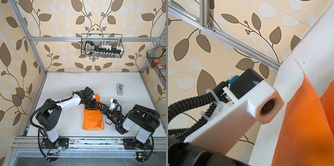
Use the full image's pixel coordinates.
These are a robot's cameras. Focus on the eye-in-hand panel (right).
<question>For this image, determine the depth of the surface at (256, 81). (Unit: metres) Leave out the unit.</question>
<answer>0.160</answer>
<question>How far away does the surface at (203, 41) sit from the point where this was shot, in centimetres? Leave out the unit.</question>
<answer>84.7</answer>
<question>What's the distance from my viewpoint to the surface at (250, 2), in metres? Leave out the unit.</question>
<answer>0.631</answer>
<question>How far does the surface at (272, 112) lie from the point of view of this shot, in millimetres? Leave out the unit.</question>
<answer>164</answer>
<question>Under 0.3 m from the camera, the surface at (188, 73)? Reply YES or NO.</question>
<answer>NO</answer>
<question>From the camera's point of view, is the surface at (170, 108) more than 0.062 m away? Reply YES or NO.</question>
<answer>YES</answer>
